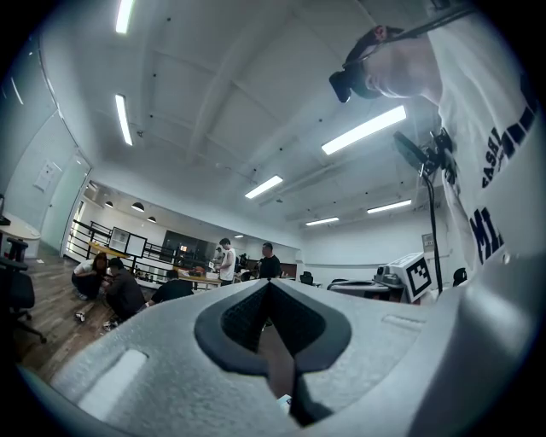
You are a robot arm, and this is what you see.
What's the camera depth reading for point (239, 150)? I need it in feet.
9.4ft
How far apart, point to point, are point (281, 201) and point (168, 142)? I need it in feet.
11.3ft
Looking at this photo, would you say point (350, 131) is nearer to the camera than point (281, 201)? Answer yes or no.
yes
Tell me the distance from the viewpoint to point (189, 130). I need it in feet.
7.6ft
